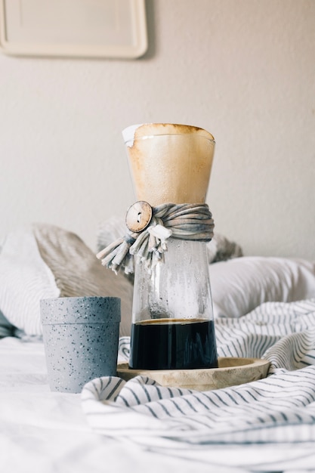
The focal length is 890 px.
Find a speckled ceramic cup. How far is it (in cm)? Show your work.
Position in the image: (80, 340)
Edges: (69, 392), (88, 297)
Span in pixels = sqrt((88 - 69)^2 + (392 - 297)^2) = 97 px
Real span: about 9.1 cm
Distance from the camera = focal length * real span / span in pixels = 890 * 9.1 / 97 = 83.5 cm
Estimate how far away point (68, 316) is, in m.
0.835
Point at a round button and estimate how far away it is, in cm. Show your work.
Position in the image: (138, 216)
Edges: (132, 231), (144, 200)
Span in pixels = sqrt((144 - 132)^2 + (231 - 200)^2) = 33 px
Real span: about 3.2 cm
Distance from the camera = focal length * real span / span in pixels = 890 * 3.2 / 33 = 86.3 cm
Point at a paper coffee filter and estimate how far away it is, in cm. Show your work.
Position in the image: (169, 162)
Edges: (123, 136), (208, 183)
Span in pixels = sqrt((208 - 123)^2 + (183 - 136)^2) = 97 px
Real span: about 9.5 cm
Distance from the camera = focal length * real span / span in pixels = 890 * 9.5 / 97 = 87.2 cm
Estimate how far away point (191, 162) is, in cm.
87.2
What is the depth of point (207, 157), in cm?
88.8
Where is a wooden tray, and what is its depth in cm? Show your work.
Position in the image: (203, 377)
Edges: (120, 377), (267, 371)
Span in pixels = sqrt((267 - 120)^2 + (377 - 371)^2) = 147 px
Real span: about 13.4 cm
Distance from the camera = focal length * real span / span in pixels = 890 * 13.4 / 147 = 81.1 cm
